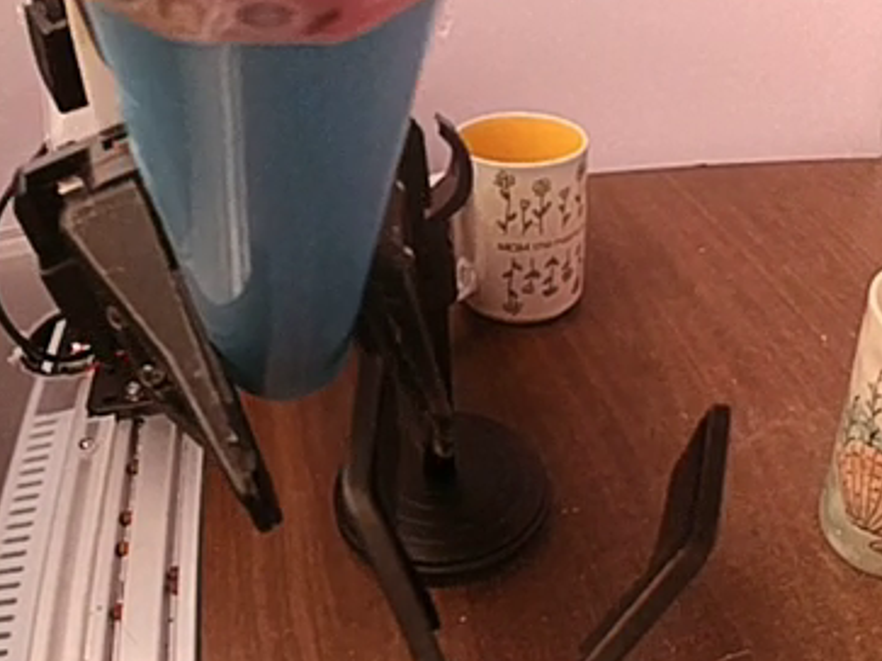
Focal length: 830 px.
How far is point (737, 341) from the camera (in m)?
0.527
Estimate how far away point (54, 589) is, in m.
0.394
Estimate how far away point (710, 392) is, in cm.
49.0
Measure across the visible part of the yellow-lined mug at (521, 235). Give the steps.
Real span ≈ 14.3 cm
Endpoints: (519, 324), (524, 113)
Span in pixels = sqrt((524 - 519)^2 + (324 - 113)^2) = 211 px
